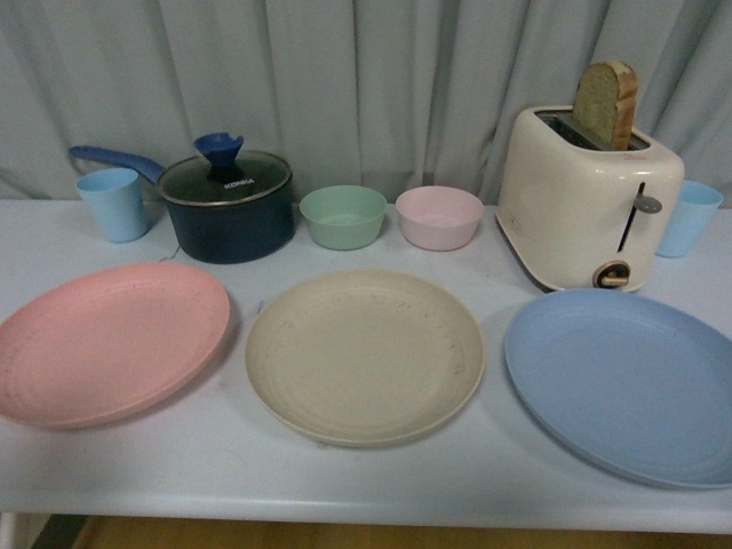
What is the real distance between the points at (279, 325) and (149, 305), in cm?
15.8
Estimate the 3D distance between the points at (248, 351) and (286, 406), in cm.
6.5
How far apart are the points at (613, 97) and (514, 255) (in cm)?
20.8
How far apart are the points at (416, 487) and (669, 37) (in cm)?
57.2
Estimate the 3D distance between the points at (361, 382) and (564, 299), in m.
0.244
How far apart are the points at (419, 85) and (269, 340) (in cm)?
37.1
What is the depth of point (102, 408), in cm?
38.5
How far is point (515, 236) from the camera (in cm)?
57.6
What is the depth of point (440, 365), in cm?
43.1
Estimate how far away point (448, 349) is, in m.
0.448
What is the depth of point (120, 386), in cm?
40.5
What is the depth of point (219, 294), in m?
0.485
